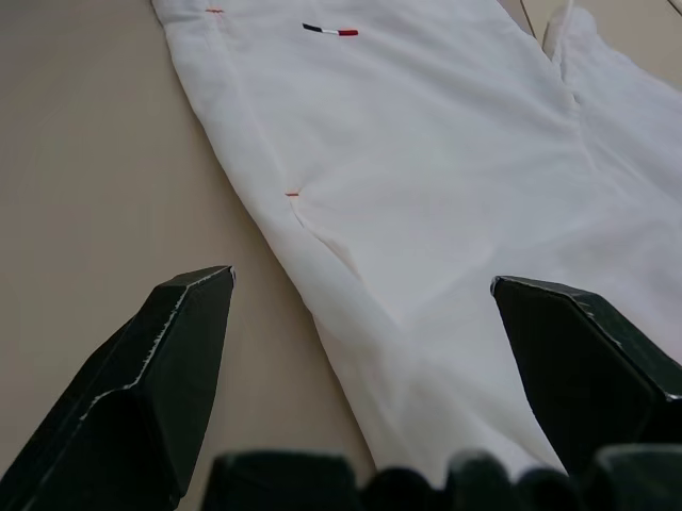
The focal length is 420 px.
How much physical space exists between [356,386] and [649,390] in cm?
9.7

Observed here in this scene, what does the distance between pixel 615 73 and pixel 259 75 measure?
33.2 centimetres

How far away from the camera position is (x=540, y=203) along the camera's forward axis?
24.8cm

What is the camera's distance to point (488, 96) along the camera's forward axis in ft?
0.90

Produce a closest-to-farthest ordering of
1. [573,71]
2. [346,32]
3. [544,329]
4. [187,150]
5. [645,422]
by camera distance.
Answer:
[645,422]
[544,329]
[187,150]
[346,32]
[573,71]

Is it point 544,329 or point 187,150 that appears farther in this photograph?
point 187,150

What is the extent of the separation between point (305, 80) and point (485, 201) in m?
0.12

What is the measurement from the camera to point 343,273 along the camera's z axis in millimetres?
154

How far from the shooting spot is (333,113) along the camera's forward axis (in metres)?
0.21

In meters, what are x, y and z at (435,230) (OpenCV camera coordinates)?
(0.048, -0.011, 0.204)

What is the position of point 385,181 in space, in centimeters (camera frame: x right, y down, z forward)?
(2.4, -3.5, 20.6)

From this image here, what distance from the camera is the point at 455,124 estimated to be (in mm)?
248

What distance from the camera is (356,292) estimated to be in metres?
0.15

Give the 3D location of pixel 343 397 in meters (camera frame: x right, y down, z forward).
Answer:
(0.003, 0.051, 0.149)

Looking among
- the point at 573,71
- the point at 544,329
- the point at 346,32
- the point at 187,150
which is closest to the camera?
the point at 544,329

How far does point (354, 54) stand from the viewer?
241 millimetres

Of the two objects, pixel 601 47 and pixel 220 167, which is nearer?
pixel 220 167

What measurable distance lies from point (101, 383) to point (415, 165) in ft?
0.62

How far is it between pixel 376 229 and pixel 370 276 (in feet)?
0.08

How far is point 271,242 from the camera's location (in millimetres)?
162

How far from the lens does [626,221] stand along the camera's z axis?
0.890 ft

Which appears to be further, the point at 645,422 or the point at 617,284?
the point at 617,284

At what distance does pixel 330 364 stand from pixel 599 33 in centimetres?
43.9
